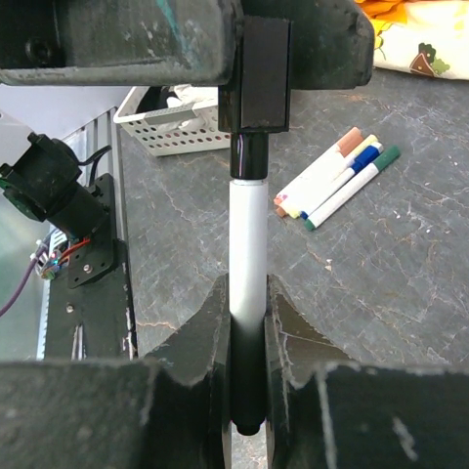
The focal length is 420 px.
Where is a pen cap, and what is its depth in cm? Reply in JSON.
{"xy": [370, 153], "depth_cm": 42.9}
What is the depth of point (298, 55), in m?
0.10
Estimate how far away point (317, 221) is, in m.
0.41
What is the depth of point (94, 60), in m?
0.10
